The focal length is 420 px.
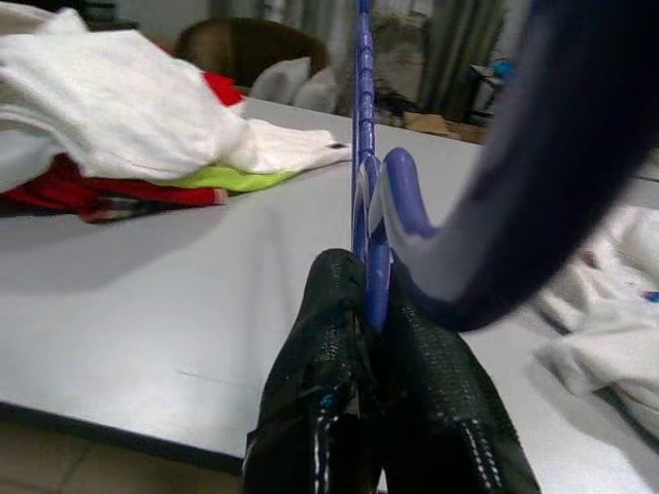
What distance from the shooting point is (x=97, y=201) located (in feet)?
1.15

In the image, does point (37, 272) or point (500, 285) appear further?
point (37, 272)

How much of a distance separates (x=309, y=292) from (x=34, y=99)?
11.75 inches

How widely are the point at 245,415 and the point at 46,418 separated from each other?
0.322ft

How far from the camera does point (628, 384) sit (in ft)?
0.87

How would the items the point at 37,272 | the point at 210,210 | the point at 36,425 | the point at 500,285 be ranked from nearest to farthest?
the point at 500,285, the point at 36,425, the point at 37,272, the point at 210,210

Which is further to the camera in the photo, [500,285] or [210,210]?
[210,210]

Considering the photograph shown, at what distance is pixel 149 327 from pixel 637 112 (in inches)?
10.81

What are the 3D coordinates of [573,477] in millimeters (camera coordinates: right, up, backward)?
(135, -131, -231)

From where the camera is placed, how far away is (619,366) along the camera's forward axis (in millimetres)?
267

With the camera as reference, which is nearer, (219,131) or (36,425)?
(36,425)

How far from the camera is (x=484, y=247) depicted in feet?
0.20

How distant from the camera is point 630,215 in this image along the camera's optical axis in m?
0.56

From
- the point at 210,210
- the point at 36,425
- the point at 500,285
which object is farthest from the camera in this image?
the point at 210,210

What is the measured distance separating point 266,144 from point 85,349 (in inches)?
14.45

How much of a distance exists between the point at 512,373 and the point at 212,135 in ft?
1.08

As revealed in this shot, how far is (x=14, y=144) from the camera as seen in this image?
28.6cm

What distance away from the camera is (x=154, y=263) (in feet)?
1.06

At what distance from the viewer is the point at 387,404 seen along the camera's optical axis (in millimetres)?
63

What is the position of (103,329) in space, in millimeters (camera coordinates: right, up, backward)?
(-142, -55, -259)

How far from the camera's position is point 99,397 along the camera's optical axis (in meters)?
0.22

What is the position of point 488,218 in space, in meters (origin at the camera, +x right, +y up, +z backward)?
(0.023, 0.003, -0.060)

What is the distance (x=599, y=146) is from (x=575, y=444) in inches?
10.29
